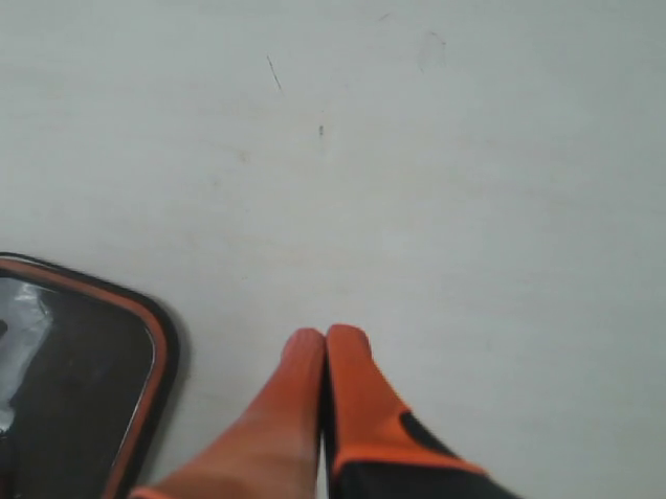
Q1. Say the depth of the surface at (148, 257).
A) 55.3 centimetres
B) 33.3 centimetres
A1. B

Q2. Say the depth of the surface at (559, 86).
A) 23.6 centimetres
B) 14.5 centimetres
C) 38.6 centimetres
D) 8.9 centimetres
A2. C

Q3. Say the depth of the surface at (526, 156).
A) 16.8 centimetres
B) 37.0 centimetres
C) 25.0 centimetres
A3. B

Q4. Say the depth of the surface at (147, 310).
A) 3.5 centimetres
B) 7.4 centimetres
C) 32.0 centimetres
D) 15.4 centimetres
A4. C

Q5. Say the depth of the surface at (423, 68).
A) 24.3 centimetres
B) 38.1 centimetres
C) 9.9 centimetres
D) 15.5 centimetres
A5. B

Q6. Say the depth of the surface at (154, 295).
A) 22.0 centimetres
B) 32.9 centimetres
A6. B

